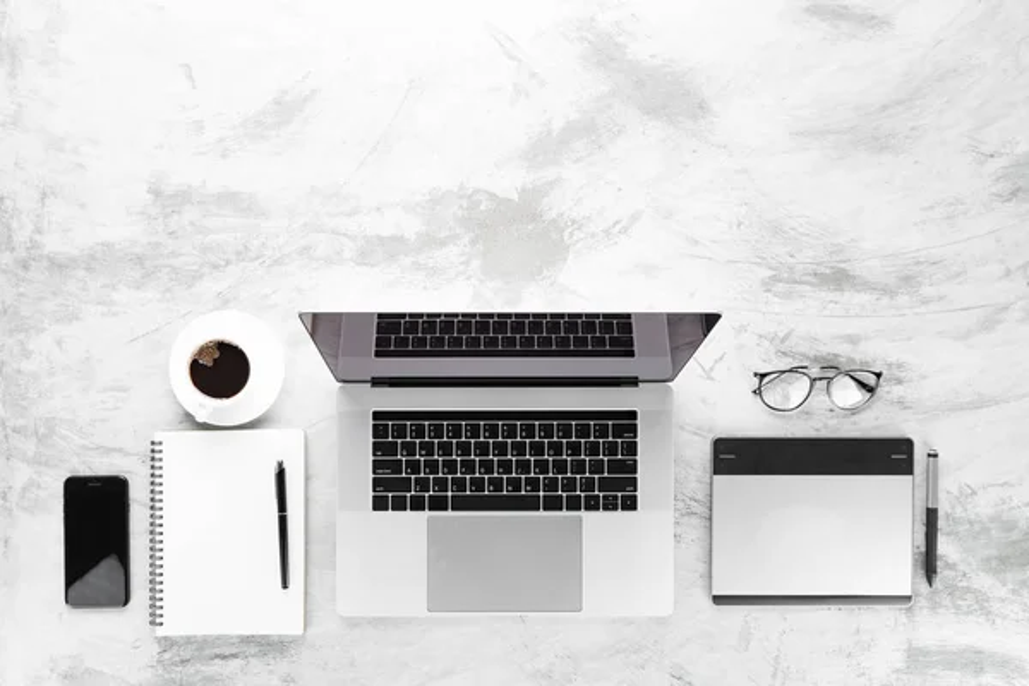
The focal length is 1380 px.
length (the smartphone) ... 0.14 metres.
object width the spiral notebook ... 0.16 metres.
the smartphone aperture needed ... 0.07 metres.
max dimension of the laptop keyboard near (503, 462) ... 0.27 metres.
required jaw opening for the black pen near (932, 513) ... 0.01 metres.
